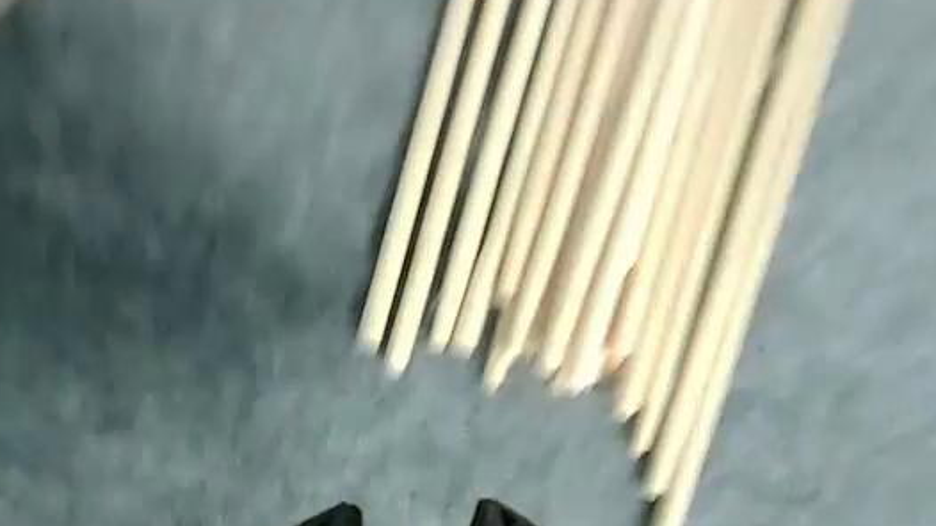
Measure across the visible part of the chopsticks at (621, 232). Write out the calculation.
Real span: about 8.9 cm
Opposite edges: (403, 163), (764, 277)
Span in pixels = sqrt((764 - 403)^2 + (277 - 163)^2) = 379 px
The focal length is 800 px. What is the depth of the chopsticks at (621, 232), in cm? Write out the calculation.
Depth = focal length * real span / span in pixels = 800 * 8.9 / 379 = 18.8 cm
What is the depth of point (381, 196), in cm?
18.3
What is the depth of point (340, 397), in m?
0.179
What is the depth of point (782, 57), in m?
0.199
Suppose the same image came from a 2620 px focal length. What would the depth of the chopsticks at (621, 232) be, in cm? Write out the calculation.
Depth = focal length * real span / span in pixels = 2620 * 8.9 / 379 = 61.5 cm
